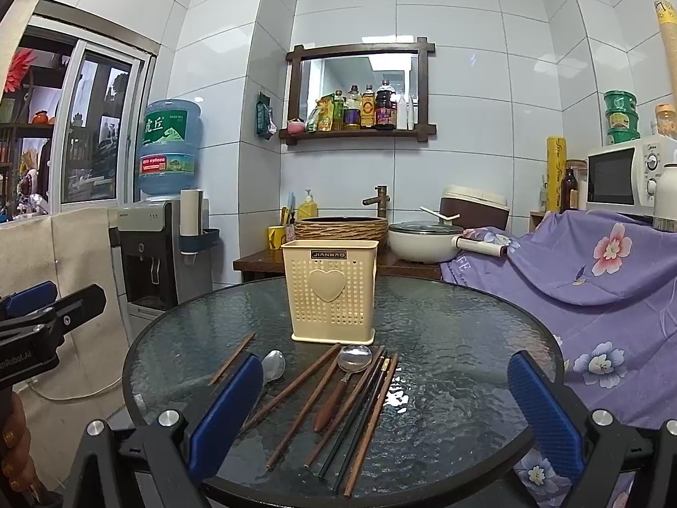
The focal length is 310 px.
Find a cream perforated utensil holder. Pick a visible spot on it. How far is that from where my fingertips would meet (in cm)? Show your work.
Where the fingertips would meet: pixel (385, 348), depth: about 12.9 cm
Cream perforated utensil holder: pixel (331, 298), depth: about 45.5 cm
Forward = object depth - fingertip depth = 45.5 - 12.9 = 32.6 cm
Right of the fingertips: about -8.0 cm
Down from the fingertips: about 1.5 cm
Distance = sqrt(forward^2 + right^2 + down^2) = sqrt(32.6^2 + (-8.0)^2 + 1.5^2) = 33.6 cm
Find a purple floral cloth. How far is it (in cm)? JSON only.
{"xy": [631, 302], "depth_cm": 54.0}
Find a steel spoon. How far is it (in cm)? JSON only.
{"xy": [271, 371], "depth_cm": 35.7}
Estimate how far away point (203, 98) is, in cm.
104.4
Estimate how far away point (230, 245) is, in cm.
116.4
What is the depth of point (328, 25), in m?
1.30
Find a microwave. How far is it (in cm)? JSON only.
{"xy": [626, 176], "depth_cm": 72.4}
